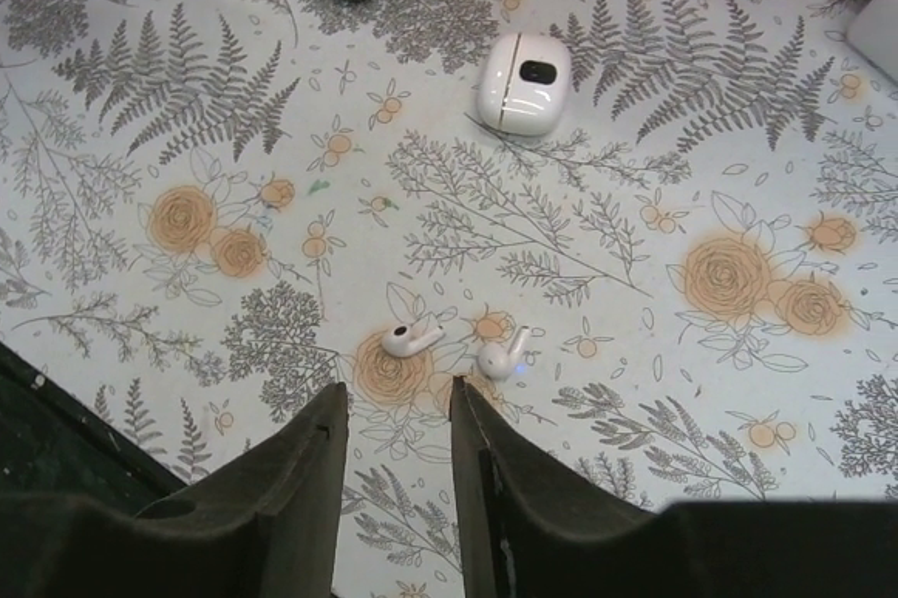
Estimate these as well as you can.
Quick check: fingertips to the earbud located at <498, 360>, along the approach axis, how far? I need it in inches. 3.7 in
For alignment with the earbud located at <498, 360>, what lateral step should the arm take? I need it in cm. right 4.7 cm
